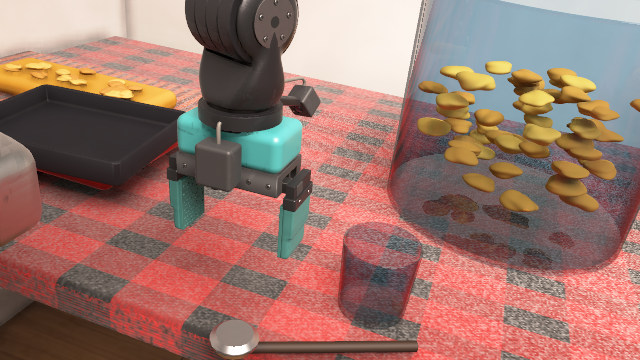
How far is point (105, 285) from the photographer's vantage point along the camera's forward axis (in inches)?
24.38

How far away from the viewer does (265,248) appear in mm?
718

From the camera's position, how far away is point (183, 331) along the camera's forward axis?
1.896ft

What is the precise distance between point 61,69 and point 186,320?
0.729m

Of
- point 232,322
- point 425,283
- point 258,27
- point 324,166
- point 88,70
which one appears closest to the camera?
point 258,27

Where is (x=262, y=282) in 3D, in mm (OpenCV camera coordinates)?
(-70, 125, 655)

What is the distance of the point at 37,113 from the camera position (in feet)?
2.968

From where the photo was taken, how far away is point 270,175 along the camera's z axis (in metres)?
0.430

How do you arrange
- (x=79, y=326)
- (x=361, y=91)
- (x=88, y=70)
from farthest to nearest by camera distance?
(x=79, y=326) > (x=361, y=91) > (x=88, y=70)

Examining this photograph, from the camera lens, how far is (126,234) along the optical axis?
0.712 metres

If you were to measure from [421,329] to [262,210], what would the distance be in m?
0.305

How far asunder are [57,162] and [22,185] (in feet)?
1.632

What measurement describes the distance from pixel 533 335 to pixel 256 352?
1.060 ft

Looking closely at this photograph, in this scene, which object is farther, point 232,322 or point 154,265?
point 154,265

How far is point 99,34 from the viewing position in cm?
156.7

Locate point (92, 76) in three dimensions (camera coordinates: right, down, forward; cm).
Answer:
(-46.7, -21.2, 109.8)

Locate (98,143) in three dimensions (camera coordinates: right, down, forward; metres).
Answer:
(-0.343, -0.057, 0.830)

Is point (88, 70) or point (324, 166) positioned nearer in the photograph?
point (324, 166)

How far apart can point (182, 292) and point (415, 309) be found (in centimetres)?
27.6

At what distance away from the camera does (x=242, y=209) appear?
80.0 cm

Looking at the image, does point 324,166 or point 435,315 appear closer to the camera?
point 435,315

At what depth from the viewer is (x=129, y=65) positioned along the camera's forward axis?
134.9cm

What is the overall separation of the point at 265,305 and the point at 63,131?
474 millimetres
